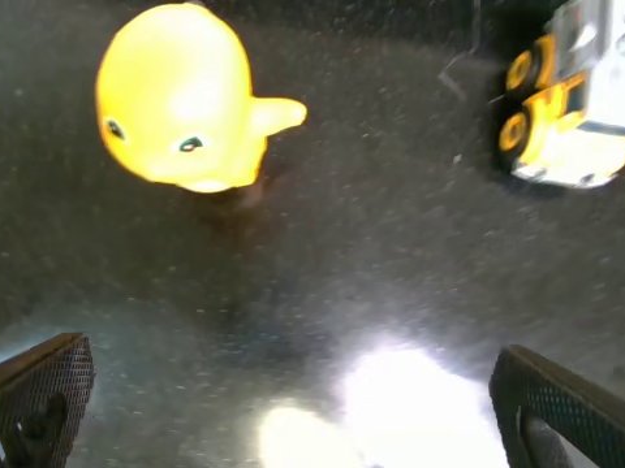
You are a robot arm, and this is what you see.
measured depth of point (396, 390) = 272 mm
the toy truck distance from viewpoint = 236 mm
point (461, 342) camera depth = 280 mm
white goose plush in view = false
